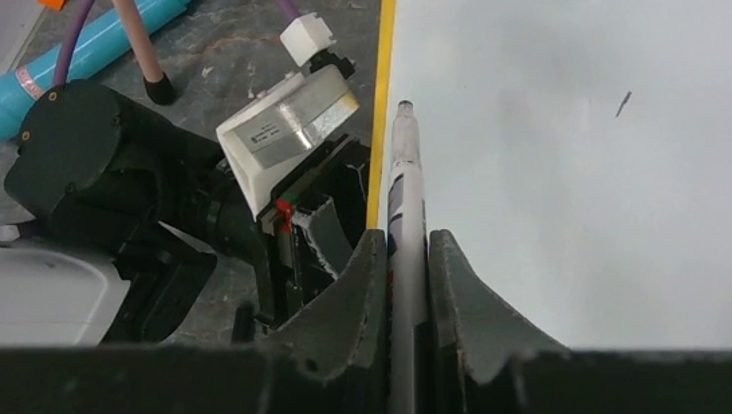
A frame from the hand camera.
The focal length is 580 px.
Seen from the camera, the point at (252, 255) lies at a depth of 31 cm.
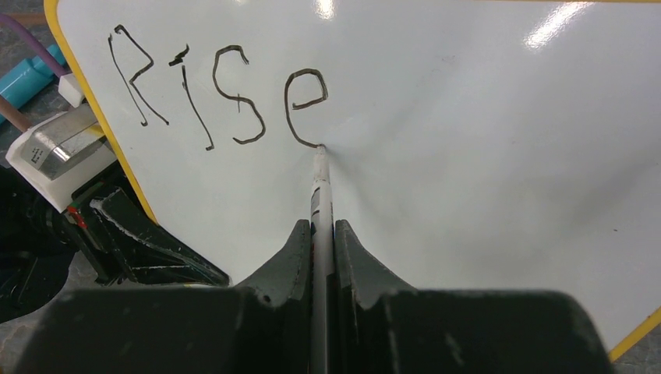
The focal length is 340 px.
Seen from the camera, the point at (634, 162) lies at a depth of 14 cm.
